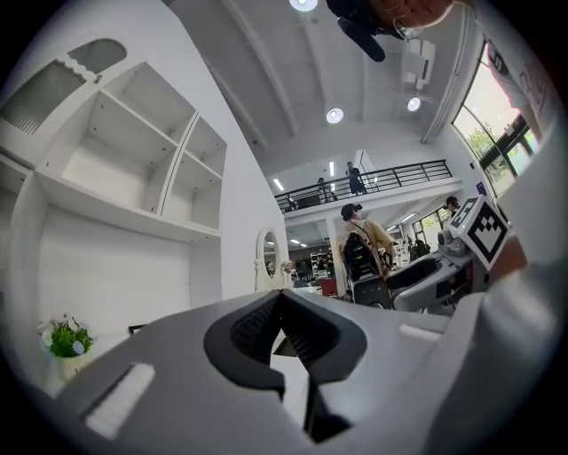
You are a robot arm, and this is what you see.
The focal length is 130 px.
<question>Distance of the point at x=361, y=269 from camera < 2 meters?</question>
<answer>yes</answer>
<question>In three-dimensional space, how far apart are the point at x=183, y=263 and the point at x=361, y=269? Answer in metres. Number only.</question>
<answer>1.411</answer>
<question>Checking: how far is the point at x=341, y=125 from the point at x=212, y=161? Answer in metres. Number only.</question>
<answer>5.874</answer>
